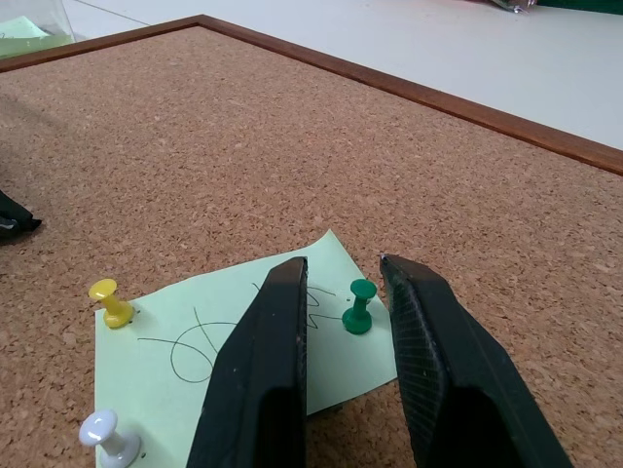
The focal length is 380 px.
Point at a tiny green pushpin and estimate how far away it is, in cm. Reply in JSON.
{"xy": [355, 319], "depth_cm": 9.9}
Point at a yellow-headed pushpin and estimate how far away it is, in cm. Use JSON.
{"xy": [120, 312], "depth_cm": 10.2}
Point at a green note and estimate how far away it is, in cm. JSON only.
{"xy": [152, 379], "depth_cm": 9.1}
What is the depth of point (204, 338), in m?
0.099
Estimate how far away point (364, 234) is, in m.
0.129
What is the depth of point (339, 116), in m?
0.191
